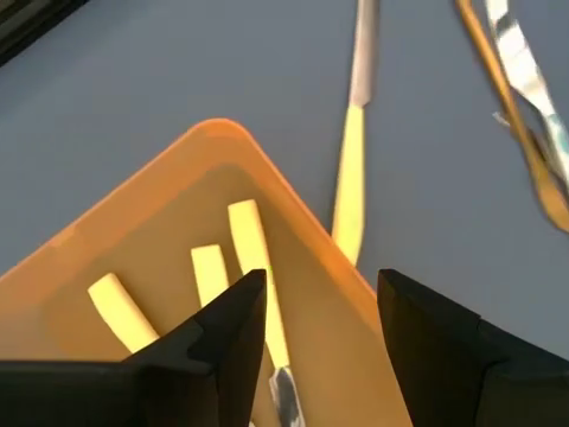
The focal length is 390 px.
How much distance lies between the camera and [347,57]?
0.873 feet

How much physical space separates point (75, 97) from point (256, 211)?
0.464 ft

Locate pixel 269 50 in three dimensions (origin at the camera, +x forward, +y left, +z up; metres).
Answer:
(0.263, 0.010, 0.111)

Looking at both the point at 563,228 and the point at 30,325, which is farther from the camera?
the point at 563,228

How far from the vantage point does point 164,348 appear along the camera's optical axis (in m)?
0.062

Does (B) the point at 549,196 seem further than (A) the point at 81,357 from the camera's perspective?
Yes

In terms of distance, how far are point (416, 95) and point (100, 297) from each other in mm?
248

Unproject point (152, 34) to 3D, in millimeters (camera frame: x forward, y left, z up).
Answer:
(258, 89, 120)

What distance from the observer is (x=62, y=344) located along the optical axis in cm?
24.0

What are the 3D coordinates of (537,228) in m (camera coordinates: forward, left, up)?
(0.269, -0.180, -0.011)

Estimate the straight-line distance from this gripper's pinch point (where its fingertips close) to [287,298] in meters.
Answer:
0.148

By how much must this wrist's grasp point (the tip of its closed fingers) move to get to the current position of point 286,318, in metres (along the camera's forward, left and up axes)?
(0.142, 0.009, -0.049)

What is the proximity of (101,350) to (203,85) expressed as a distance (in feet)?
0.604

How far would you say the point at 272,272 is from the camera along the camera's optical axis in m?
0.252

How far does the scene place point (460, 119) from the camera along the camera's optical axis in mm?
270

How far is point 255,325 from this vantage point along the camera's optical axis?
0.086m

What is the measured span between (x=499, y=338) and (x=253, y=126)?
0.217 metres

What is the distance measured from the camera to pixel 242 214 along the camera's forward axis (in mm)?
245

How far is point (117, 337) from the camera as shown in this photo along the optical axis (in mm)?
242

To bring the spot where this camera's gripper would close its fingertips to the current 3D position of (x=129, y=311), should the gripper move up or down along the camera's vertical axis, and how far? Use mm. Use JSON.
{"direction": "down", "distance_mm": 40}

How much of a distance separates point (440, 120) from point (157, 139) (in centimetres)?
19.5

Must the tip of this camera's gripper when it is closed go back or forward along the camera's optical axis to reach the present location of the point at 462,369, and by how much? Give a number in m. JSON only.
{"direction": "back", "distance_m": 0.046}

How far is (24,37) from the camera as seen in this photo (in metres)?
0.244

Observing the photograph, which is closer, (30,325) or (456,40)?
(30,325)

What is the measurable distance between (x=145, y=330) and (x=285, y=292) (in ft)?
0.294
